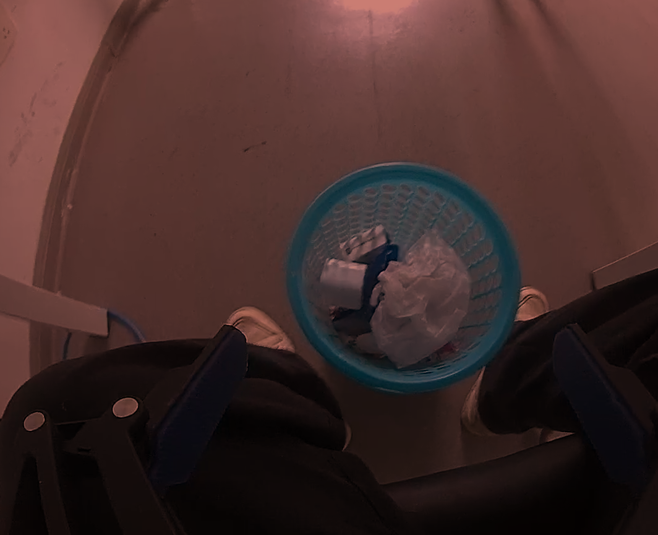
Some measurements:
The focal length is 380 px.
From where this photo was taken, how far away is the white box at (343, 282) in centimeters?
51.9 cm
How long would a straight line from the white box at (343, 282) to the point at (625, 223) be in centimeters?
66.8 cm
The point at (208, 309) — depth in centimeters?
65.3 cm
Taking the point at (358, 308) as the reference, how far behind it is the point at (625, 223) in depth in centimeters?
13.7 cm
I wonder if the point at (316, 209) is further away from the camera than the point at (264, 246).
no
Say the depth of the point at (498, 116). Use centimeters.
73.3 cm
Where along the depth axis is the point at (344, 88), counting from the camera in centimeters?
75.6 cm
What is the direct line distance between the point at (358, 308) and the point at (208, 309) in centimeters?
28.6 cm
